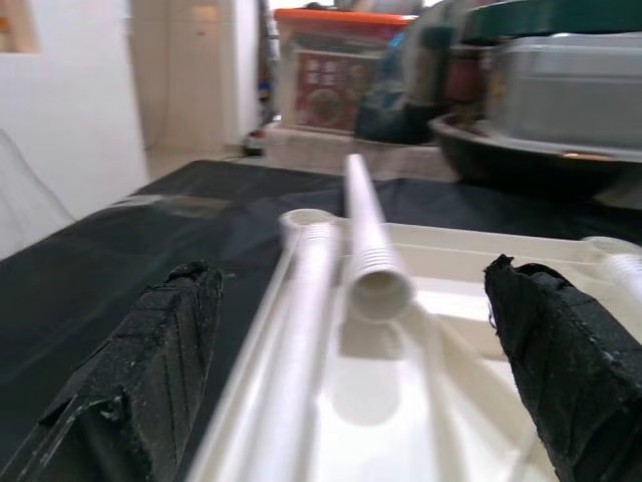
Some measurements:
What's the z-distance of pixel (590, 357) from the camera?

Close to 6.7 cm.

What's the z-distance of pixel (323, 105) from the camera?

Close to 102.4 cm.

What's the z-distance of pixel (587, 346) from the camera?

Close to 6.8 cm.

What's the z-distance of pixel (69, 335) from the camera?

Close to 31.1 cm.

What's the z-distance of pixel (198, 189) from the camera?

Close to 61.5 cm.

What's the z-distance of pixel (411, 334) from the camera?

Close to 31.3 cm.

